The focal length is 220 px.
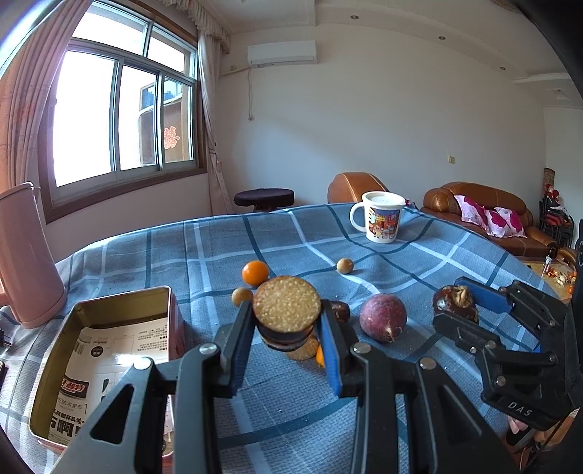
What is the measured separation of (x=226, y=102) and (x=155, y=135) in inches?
44.78

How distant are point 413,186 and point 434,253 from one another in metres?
2.401

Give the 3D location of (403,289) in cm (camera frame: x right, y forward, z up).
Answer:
(17.5, 29.3, -6.0)

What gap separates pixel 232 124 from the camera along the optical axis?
225.7 centimetres

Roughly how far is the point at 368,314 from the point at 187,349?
0.189 m

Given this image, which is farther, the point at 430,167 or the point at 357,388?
the point at 430,167

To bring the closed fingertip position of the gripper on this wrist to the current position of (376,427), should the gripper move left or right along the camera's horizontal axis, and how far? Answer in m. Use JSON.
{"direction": "right", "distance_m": 0.025}

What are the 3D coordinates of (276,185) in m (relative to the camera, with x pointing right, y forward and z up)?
(-0.100, 2.502, 0.738)

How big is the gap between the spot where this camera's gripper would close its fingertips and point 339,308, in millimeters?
118

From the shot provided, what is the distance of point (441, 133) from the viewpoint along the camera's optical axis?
6.426ft

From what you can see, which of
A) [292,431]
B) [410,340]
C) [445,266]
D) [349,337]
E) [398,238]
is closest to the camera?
[349,337]

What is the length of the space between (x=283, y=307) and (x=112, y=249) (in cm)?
41.8

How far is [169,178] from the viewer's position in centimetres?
159.7

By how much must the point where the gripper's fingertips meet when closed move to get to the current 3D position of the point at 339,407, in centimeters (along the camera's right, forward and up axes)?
(4.3, 0.9, -9.0)

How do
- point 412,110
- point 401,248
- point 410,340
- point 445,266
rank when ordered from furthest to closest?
1. point 412,110
2. point 401,248
3. point 445,266
4. point 410,340

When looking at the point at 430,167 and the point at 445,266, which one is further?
the point at 430,167

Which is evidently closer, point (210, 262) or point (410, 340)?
point (410, 340)

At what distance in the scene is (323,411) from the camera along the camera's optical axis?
0.458 ft

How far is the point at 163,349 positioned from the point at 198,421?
0.195m

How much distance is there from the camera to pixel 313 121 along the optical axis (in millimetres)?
2169

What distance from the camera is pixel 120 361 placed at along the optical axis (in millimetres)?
168

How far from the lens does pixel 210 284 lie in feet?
1.030

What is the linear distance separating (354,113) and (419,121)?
817 mm

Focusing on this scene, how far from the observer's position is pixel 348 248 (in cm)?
44.1

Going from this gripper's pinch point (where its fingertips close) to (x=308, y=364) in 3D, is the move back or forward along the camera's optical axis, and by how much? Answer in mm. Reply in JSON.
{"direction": "forward", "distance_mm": 59}

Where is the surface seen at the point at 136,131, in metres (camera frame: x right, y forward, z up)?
(-1.119, 1.223, 0.883)

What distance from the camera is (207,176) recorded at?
7.344 ft
